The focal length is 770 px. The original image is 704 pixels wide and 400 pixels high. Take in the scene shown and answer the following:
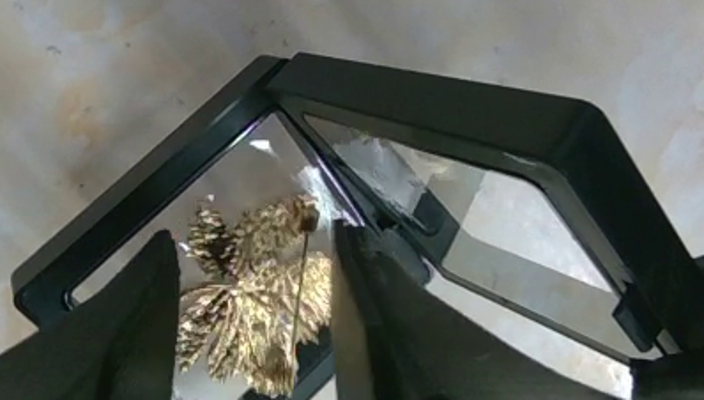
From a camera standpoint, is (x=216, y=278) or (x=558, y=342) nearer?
(x=216, y=278)

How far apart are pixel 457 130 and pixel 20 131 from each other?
105 mm

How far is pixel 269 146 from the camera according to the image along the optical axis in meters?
0.15

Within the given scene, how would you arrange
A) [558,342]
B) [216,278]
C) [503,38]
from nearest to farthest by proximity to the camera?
[216,278], [503,38], [558,342]

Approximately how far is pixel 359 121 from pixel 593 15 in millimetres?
104

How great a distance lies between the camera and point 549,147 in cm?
9.4

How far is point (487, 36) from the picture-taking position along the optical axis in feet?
0.64

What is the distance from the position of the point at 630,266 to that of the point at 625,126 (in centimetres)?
12.1

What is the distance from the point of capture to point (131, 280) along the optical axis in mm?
110

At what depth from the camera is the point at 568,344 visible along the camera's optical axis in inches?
9.12

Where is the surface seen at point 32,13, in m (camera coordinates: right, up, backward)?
(-0.069, 0.040, -0.156)

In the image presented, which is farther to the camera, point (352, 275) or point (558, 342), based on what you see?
point (558, 342)

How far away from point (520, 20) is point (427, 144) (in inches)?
3.82

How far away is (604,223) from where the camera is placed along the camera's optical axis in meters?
0.10

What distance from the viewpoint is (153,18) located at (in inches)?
6.49

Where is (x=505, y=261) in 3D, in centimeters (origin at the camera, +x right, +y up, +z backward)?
(3.1, -1.2, -16.6)

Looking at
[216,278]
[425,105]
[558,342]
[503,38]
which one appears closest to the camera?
[425,105]

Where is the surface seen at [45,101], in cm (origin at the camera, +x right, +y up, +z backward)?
(-6.8, 2.2, -16.2)

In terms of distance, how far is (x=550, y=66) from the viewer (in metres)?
0.20

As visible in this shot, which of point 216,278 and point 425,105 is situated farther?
point 216,278

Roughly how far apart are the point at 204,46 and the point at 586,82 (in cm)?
10.2

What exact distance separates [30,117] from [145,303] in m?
0.08

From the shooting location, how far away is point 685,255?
0.11 meters
